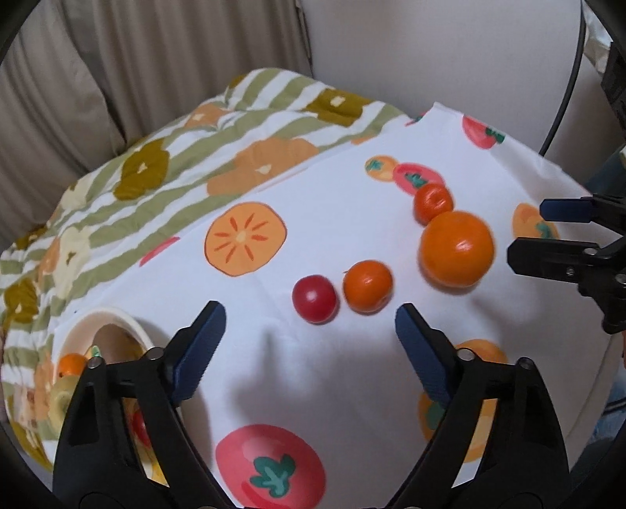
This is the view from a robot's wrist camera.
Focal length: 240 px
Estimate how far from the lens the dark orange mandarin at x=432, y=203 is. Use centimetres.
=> 18.6 cm
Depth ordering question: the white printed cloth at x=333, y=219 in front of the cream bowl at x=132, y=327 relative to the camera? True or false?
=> false
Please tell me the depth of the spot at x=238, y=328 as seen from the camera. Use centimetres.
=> 17.1 cm
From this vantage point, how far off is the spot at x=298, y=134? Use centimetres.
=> 60.6 cm
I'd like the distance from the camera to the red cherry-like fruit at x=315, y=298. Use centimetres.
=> 15.6 cm
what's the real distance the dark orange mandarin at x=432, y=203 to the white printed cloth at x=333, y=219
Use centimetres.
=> 9.2 cm
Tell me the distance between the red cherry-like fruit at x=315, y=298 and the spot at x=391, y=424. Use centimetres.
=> 10.4 cm
